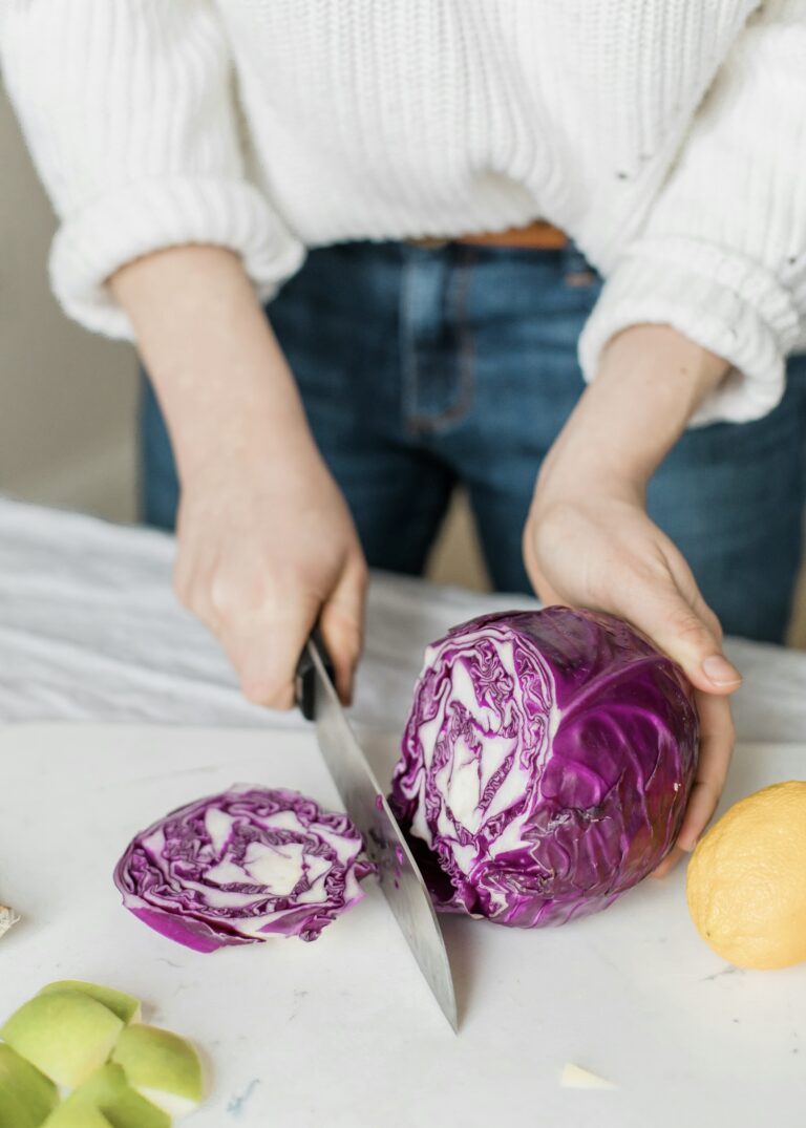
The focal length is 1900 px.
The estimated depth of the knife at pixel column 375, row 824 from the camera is 86.2 cm.
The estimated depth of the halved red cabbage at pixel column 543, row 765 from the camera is 79.9 cm.
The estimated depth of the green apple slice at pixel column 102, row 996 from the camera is 78.8 cm.
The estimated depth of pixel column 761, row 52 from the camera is 91.9 cm.
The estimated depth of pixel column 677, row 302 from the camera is 92.6 cm.
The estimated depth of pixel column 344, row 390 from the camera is 119.9 cm.
